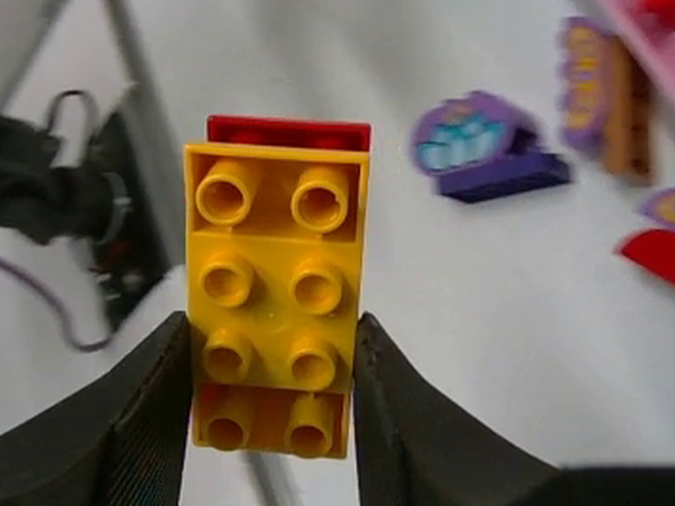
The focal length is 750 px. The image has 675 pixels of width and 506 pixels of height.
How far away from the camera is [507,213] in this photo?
402 millimetres

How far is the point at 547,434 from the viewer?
0.37 metres

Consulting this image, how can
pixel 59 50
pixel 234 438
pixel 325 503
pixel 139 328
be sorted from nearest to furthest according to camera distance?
pixel 234 438 → pixel 325 503 → pixel 139 328 → pixel 59 50

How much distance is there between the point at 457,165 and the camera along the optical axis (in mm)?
389

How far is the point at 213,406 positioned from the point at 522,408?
0.27 metres

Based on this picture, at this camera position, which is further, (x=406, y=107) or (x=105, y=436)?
(x=406, y=107)

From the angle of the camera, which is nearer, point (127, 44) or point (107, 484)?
point (107, 484)

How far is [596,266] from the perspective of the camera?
36.4 centimetres

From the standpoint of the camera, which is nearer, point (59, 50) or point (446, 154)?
point (446, 154)

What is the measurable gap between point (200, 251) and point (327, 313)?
2.5 cm

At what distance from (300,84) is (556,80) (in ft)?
0.66

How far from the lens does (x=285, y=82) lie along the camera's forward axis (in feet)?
1.79

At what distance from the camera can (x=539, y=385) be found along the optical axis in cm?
37.7

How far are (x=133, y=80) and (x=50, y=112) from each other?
5.92 inches

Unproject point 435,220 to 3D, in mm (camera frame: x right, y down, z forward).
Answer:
(56, -19, 435)

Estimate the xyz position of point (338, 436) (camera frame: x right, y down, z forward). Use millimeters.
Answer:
(0, 36, 145)

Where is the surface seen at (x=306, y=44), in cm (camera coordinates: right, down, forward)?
(-2.3, -15.0, 53.3)

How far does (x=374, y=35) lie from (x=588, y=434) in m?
0.28

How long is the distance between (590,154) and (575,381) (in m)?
0.11

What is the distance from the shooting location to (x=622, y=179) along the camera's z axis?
360 mm

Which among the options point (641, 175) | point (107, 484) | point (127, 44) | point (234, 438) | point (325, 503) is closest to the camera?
point (107, 484)

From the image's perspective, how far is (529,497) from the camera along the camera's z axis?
0.140 feet

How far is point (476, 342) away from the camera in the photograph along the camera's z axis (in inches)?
15.91
